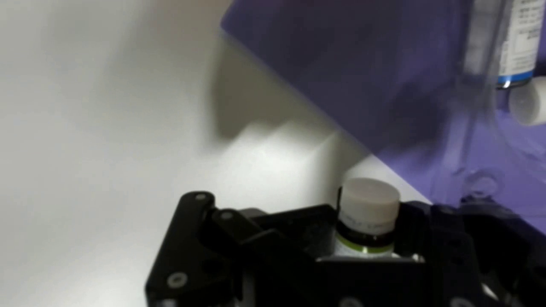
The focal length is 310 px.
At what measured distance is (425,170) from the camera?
0.181m

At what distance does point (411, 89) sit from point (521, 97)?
0.049 metres

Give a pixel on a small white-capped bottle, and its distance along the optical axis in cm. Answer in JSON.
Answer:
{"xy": [367, 209], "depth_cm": 12.6}

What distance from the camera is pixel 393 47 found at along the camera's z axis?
15.1 cm

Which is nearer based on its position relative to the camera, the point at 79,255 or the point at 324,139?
the point at 324,139

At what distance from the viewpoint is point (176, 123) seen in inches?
6.62

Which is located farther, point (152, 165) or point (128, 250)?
point (128, 250)

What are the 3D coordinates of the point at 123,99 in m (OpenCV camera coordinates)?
(-0.079, -0.029, 0.163)

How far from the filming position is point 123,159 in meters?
0.178

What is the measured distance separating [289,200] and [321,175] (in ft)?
0.083

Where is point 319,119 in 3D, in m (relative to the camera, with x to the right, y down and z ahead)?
(0.024, -0.019, 0.167)

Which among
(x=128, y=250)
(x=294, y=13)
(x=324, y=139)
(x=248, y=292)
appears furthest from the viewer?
(x=128, y=250)

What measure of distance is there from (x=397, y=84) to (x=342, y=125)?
3.4 cm

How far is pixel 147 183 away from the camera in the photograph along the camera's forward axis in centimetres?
18.4

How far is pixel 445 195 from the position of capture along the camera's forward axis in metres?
0.187

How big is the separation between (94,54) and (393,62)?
0.146 m

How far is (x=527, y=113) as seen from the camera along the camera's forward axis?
0.481 ft

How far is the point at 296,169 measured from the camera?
180 mm
